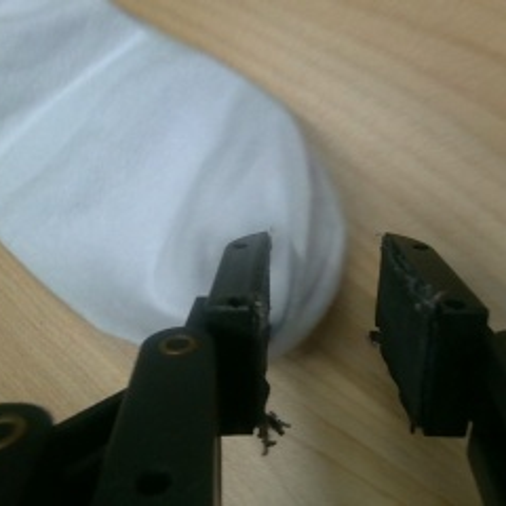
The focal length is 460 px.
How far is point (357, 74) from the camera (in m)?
0.14
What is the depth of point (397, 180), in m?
0.14
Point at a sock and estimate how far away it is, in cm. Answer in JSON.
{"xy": [108, 178], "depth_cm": 13.8}
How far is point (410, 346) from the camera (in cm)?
8.1
